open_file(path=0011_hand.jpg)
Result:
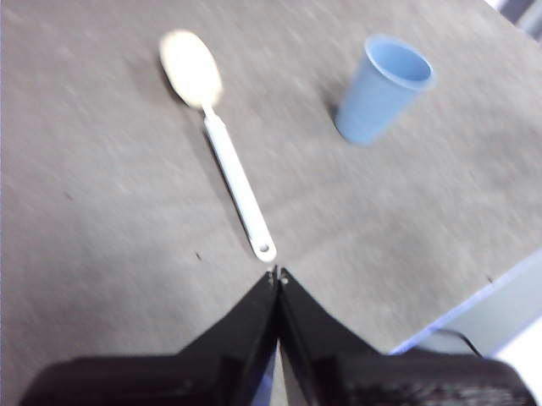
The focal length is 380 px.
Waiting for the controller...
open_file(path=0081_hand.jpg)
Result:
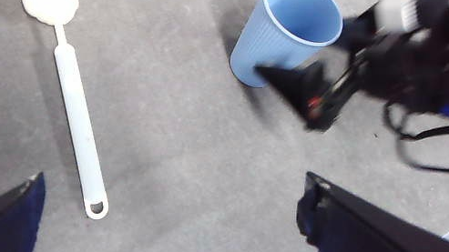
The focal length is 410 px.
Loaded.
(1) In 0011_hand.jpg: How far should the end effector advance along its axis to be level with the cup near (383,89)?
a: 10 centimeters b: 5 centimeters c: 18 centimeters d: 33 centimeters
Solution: d
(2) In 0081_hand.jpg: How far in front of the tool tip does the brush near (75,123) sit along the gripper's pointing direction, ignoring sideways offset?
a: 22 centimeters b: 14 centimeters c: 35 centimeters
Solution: a
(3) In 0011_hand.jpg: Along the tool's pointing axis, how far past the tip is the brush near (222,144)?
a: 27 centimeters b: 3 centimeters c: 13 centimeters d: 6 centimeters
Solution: a
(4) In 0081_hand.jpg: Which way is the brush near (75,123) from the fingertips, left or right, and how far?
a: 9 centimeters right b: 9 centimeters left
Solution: b
